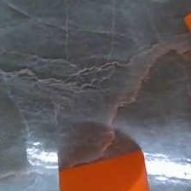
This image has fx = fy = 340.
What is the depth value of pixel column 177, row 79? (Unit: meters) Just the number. 0.117
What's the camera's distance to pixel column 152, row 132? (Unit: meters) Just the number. 0.121
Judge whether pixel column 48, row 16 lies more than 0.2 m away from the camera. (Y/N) N.
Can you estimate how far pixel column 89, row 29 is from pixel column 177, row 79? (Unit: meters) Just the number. 0.035
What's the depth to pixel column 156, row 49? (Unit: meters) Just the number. 0.113
